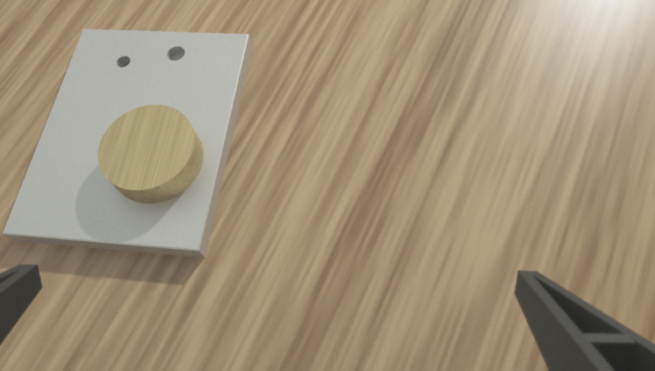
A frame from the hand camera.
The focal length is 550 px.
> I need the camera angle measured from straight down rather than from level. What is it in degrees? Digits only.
27
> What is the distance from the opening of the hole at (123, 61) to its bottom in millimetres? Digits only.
5
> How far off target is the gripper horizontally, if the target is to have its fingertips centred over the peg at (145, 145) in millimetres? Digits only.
101
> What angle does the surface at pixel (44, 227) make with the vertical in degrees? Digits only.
90
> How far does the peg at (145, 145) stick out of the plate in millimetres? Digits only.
12
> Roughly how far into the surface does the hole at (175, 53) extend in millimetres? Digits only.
4
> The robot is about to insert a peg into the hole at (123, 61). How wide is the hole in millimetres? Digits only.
6
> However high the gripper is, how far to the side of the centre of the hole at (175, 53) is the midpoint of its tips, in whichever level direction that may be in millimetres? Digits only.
145
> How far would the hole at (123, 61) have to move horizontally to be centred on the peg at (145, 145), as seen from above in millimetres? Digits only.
56
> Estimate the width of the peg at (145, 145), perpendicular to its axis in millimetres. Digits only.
38
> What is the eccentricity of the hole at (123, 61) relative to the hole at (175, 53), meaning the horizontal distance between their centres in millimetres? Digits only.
24
